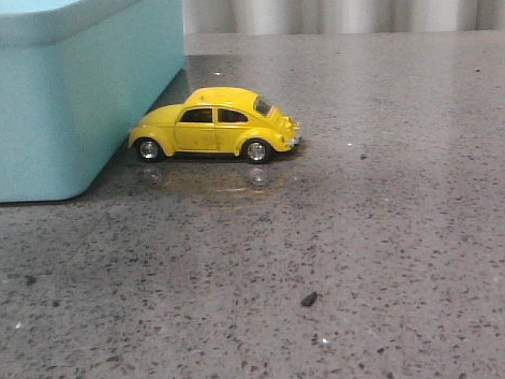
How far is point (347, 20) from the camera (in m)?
0.721
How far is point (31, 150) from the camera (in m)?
0.270
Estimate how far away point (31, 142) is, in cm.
26.8
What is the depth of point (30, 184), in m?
0.278
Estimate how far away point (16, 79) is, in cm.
25.4
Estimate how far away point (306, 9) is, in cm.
77.0
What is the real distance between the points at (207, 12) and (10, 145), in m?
0.518
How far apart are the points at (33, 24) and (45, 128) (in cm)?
5.3
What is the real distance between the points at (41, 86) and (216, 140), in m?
0.102
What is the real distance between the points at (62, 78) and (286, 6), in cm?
50.0
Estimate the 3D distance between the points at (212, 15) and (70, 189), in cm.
52.1
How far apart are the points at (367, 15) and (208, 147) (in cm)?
45.1
